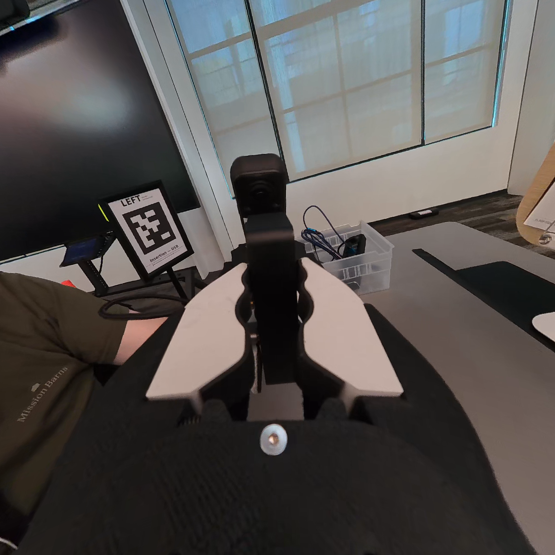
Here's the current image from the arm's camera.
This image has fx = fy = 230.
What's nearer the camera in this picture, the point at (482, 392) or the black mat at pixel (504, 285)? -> point at (482, 392)
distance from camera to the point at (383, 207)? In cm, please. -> 284.6
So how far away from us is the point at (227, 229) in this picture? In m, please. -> 2.997
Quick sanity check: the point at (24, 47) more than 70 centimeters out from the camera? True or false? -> True
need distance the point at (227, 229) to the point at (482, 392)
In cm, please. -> 295.9
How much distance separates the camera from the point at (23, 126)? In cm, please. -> 122.8
